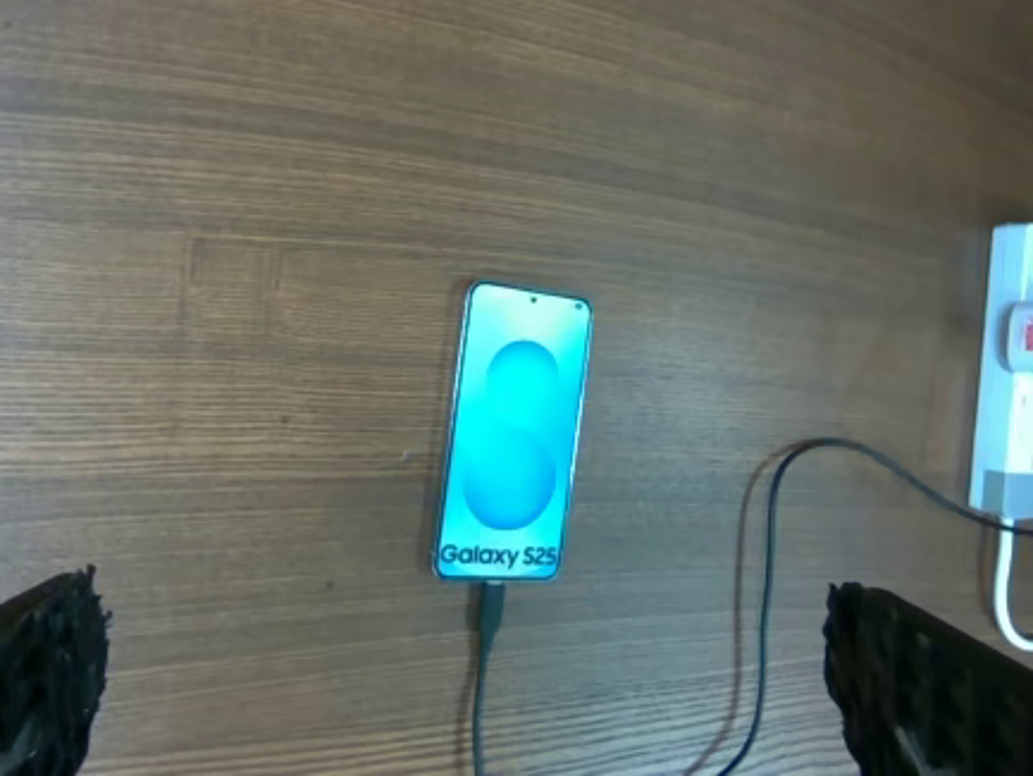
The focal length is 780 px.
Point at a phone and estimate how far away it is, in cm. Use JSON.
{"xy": [523, 337], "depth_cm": 38.8}
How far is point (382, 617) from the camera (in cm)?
37.1
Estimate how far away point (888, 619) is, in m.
0.087
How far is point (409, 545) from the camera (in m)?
0.375
